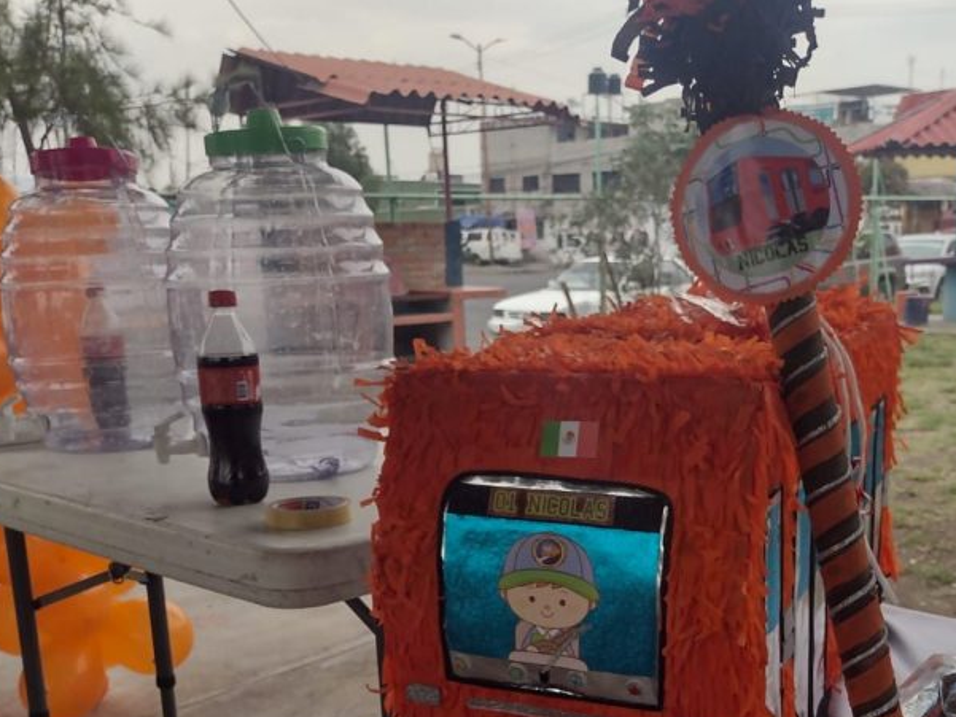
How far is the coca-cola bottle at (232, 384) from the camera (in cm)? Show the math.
Endpoints: (221, 289), (239, 506)
True size ≈ 25.1 cm
Size in pixels = √((239 − 221)² + (506 − 289)²) = 218 px
Focal length ≈ 1190 px
Distance = focal length × true size / size in pixels = 1190 × 25.1 / 218 = 137.0 cm
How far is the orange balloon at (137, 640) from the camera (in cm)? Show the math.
Endpoints: (102, 635), (195, 635)
True size ≈ 23.8 cm
Size in pixels = 195 − 102 = 93 px
Distance = focal length × true size / size in pixels = 1190 × 23.8 / 93 = 304.5 cm
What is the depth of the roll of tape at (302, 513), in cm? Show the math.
Endpoints: (265, 515), (350, 511)
True size ≈ 9.0 cm
Size in pixels = √((350 − 265)² + (515 − 511)²) = 85 px
Distance = focal length × true size / size in pixels = 1190 × 9.0 / 85 = 126.0 cm
